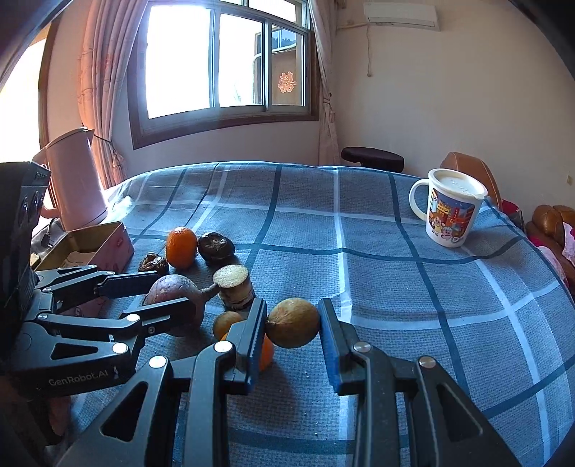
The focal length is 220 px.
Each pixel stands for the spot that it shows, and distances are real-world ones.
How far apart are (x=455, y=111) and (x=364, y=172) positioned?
210.9cm

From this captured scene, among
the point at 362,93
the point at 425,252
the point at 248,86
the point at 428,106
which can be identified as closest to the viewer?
the point at 425,252

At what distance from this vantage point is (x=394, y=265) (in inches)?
9.53

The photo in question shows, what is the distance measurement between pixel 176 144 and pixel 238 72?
2.592 feet

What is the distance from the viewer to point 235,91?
4.355ft

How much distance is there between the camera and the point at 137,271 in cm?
22.7

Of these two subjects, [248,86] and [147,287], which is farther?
[248,86]

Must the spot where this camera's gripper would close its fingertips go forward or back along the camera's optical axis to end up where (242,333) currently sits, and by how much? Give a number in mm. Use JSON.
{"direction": "back", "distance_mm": 41}

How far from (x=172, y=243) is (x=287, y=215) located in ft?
0.59

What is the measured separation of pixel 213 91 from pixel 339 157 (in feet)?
5.16

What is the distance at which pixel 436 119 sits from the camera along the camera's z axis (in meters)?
1.53

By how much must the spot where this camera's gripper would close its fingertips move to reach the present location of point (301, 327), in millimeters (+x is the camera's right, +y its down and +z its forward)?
(4, 1, -29)

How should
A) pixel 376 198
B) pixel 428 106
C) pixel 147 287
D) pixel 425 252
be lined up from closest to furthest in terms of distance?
pixel 147 287 < pixel 425 252 < pixel 376 198 < pixel 428 106

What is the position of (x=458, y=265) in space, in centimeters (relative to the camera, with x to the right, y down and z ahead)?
(22.7, 2.4, 23.5)

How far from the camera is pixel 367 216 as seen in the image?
1.109ft

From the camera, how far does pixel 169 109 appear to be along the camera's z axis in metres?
1.01

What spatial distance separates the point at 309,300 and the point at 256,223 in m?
0.16

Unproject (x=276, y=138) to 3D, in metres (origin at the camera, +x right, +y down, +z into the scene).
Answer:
(-0.117, -0.929, 1.726)

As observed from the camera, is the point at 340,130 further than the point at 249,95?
Yes

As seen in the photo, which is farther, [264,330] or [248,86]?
[248,86]

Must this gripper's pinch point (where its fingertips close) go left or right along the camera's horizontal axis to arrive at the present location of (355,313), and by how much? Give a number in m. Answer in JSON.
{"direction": "right", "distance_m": 0.056}

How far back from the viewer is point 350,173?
0.36 meters

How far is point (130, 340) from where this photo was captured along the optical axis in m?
0.08

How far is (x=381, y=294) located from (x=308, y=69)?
2350mm

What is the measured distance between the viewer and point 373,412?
0.04 meters

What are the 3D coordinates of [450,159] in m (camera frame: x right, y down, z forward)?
(1.052, -0.577, 1.083)

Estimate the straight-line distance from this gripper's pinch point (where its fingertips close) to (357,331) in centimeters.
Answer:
7.2
